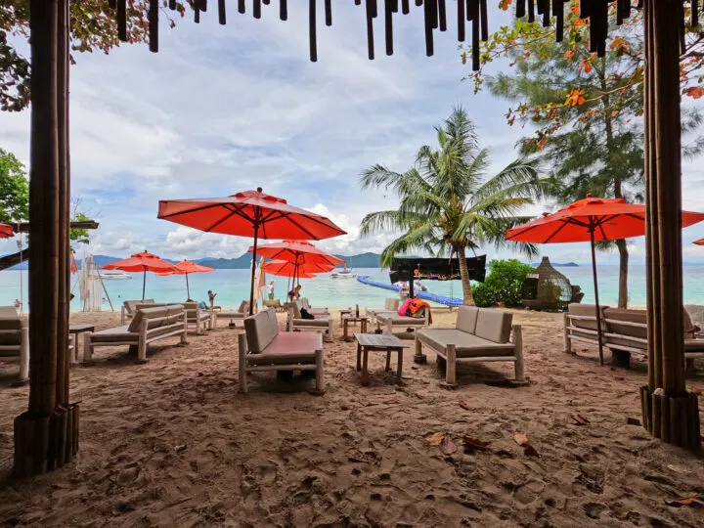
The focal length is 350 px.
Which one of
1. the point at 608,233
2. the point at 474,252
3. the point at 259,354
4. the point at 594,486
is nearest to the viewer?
the point at 594,486

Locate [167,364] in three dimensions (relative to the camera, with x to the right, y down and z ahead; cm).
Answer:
(-277, 150, 523)

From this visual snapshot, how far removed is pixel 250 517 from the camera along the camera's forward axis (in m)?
1.79

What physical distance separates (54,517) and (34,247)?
149cm

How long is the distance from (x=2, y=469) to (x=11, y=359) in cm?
300

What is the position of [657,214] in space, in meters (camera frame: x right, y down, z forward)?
(2.12, -0.34, 2.41)

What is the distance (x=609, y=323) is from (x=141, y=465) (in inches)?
227

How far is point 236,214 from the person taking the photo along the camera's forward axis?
5.35 meters

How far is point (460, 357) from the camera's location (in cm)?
426

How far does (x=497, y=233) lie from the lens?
45.3 feet

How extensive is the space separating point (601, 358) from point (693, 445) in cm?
288

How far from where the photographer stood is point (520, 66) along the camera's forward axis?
11781 millimetres

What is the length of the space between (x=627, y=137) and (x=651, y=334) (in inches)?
470

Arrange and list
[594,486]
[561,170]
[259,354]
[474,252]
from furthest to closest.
1. [474,252]
2. [561,170]
3. [259,354]
4. [594,486]

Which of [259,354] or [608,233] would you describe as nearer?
[259,354]

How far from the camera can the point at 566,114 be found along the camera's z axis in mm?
11305

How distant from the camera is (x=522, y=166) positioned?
13.8 metres

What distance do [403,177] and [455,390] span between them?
40.9ft

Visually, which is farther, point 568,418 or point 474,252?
point 474,252

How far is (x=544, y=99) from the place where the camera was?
1136 centimetres

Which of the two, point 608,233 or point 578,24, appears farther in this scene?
point 608,233

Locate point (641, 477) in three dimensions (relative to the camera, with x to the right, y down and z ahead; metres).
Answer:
(1.75, 1.29, 2.10)

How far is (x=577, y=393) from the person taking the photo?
3.76 metres
